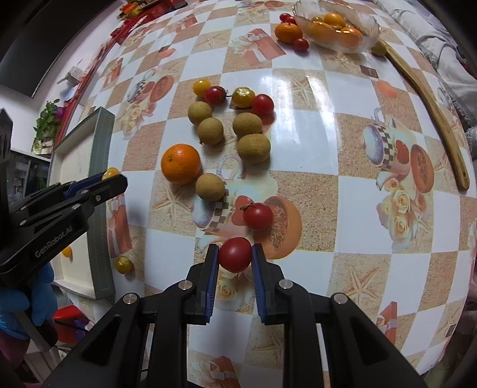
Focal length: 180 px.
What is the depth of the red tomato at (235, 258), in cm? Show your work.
Physical span ~ 2.4 cm
Edge pixels: (235, 237), (235, 274)
Apparent span = 274 - 237 = 37 px
Distance from the camera = focal length * physical span / apparent span = 180 * 2.4 / 37 = 11.7 cm
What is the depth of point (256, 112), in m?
0.16
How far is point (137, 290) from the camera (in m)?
0.19
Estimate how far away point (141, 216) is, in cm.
19.4
